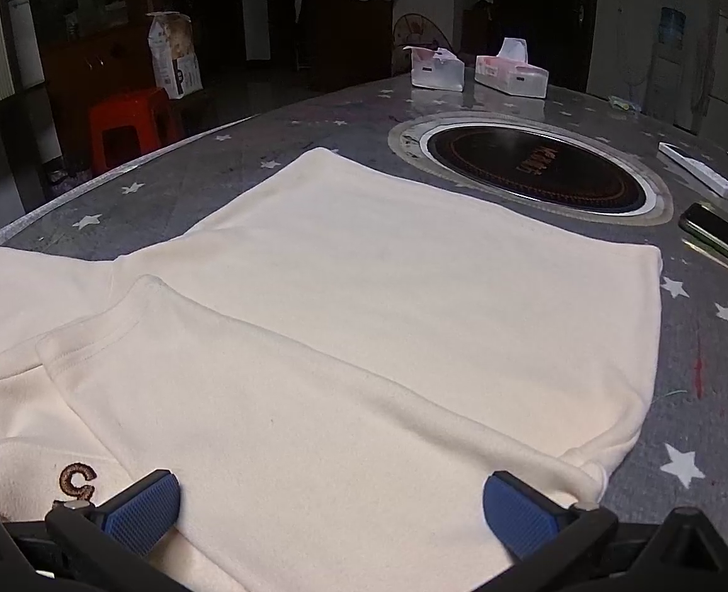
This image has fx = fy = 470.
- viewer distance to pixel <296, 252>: 0.27 m
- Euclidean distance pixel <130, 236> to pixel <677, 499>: 0.36 m
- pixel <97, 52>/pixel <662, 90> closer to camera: Pixel <97, 52>
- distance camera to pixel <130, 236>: 0.30 m
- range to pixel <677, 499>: 0.15 m
